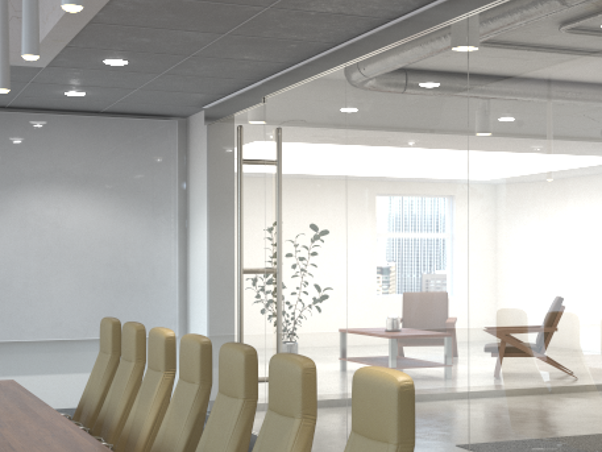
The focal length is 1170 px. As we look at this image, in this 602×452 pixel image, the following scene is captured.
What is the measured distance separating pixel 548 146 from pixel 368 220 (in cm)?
253

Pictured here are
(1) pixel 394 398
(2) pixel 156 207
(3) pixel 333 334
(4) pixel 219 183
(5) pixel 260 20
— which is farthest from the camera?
(2) pixel 156 207

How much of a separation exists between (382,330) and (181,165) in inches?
233

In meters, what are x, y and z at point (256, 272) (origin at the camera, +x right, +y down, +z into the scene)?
(-0.42, 0.44, 11.14)

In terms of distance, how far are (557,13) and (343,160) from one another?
3146mm

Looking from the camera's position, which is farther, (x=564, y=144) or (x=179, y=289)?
(x=179, y=289)

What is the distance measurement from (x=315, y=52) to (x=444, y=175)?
2.37 m

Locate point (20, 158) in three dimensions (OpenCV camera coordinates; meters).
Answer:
(-3.00, -0.72, 13.00)

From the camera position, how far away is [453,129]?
7.41 m

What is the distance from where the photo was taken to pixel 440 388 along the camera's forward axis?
297 inches

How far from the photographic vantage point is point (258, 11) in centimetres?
799

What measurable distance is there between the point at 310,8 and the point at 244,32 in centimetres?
97

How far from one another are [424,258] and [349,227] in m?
1.34

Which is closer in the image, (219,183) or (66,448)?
(66,448)

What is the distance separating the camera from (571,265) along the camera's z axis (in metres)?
6.12

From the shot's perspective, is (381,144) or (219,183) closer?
(381,144)

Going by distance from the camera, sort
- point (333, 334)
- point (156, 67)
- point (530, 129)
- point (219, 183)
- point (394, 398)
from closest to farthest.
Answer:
point (394, 398), point (530, 129), point (333, 334), point (156, 67), point (219, 183)

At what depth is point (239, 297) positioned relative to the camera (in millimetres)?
11059

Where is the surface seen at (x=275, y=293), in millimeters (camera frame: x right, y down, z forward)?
(-221, 611, 10660)

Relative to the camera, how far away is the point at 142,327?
312 inches

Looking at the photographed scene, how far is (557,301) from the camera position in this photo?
6232 mm

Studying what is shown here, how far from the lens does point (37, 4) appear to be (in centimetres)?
486

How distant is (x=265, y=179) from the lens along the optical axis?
10971 millimetres
